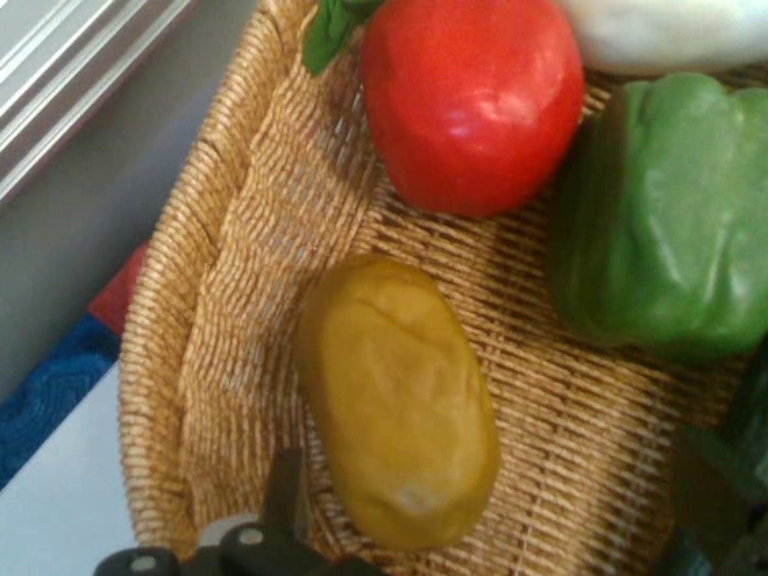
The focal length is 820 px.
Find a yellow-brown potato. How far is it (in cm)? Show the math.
Position in the image: (396, 401)
Edges: (352, 256), (445, 546)
Size in pixels = sqrt((445 - 352)^2 + (546 - 256)^2) = 305 px
True size ≈ 9.0 cm
Depth = focal length * true size / size in pixels = 820 * 9.0 / 305 = 24.2 cm
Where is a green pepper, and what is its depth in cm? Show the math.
Position in the image: (667, 218)
Edges: (658, 79), (658, 356)
Size in pixels = 356 - 79 = 277 px
True size ≈ 8.2 cm
Depth = focal length * true size / size in pixels = 820 * 8.2 / 277 = 24.3 cm
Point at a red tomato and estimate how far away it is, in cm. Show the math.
Position in the image: (473, 100)
Edges: (366, 108), (582, 108)
Size in pixels = 582 - 366 = 216 px
True size ≈ 6.7 cm
Depth = focal length * true size / size in pixels = 820 * 6.7 / 216 = 25.4 cm
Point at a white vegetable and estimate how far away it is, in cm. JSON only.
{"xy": [659, 29], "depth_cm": 27.5}
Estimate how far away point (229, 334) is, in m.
0.267
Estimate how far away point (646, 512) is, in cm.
27.1
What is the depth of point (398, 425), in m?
0.224
